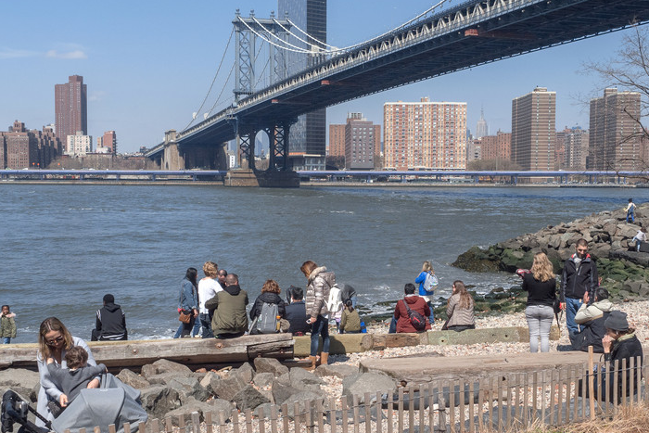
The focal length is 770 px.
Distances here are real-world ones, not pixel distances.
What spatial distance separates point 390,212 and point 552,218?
11.6m

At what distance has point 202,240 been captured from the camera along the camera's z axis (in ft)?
117

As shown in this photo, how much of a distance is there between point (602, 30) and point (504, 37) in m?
6.18

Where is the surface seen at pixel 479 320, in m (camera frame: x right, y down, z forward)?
(3.08, 2.05, 15.09)

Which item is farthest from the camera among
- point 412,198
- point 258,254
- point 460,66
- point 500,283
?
point 412,198

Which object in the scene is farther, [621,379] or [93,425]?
[621,379]

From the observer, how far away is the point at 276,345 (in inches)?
383

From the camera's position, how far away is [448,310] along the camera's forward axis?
1140 centimetres

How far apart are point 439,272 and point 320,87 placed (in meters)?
47.7

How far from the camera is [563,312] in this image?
13.5m

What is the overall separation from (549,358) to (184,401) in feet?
12.9

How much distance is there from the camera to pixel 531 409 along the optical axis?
246 inches

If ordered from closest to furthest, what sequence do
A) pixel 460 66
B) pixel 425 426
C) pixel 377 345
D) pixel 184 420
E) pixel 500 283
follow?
pixel 184 420, pixel 425 426, pixel 377 345, pixel 500 283, pixel 460 66

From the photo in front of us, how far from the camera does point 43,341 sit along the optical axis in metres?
5.45

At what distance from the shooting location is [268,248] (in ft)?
103

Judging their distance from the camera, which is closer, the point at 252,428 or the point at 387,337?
the point at 252,428

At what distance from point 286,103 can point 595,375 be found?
7436cm

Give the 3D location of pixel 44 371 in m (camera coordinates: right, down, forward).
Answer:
(-1.89, 1.05, 5.49)

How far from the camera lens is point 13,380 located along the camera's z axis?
29.2ft

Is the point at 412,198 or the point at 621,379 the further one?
the point at 412,198

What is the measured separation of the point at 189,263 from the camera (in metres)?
27.9

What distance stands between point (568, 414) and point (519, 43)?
48.6 metres

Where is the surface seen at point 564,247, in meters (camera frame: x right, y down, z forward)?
(8.03, 1.03, 25.21)
